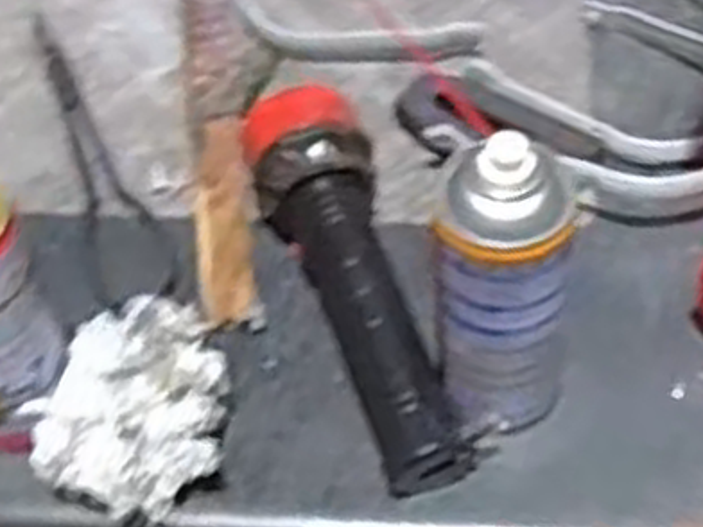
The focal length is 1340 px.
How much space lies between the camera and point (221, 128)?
0.83 metres

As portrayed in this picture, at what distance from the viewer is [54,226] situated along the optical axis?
2.614 ft

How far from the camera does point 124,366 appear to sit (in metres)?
0.68

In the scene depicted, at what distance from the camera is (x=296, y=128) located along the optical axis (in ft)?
2.45

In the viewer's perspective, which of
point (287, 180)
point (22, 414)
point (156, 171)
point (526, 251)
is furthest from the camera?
point (156, 171)

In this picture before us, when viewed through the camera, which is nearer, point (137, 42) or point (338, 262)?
point (338, 262)

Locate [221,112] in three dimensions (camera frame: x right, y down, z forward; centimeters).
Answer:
(-8.2, -9.5, 84.5)

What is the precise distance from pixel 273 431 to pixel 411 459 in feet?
0.31

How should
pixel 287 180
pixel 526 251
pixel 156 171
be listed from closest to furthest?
pixel 526 251, pixel 287 180, pixel 156 171

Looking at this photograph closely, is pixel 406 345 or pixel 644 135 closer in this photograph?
pixel 406 345

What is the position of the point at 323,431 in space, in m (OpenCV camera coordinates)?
(-0.015, 0.088, 0.704)

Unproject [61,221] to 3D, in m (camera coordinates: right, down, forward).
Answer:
(-0.172, -0.025, 0.796)

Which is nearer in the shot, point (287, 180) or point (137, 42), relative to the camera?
point (287, 180)

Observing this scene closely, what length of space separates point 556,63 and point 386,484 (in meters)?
0.33

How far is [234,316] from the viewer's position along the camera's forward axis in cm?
73.9

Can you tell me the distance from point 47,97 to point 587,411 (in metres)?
0.41

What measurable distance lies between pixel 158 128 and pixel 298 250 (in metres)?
0.14

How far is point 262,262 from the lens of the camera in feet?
2.51

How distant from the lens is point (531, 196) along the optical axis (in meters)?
0.58

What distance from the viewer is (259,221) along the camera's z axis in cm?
78.6

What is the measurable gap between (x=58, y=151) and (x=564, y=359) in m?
0.34

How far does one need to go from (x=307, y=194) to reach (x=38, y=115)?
224mm

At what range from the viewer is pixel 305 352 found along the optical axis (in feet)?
2.41
